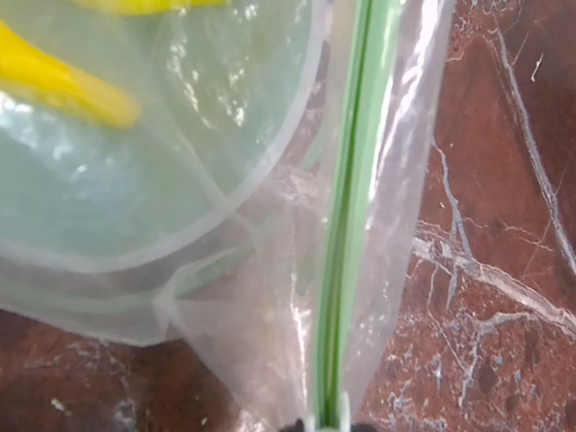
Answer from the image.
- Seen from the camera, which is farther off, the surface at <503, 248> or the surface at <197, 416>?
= surface at <503, 248>
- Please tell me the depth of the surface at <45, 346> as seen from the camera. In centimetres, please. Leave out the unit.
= 11.3
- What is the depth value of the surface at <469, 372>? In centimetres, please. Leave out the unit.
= 16.9
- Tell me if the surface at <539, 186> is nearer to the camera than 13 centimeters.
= Nope.
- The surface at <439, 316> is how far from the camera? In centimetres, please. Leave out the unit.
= 16.5
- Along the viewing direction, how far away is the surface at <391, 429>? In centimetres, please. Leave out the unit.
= 15.1
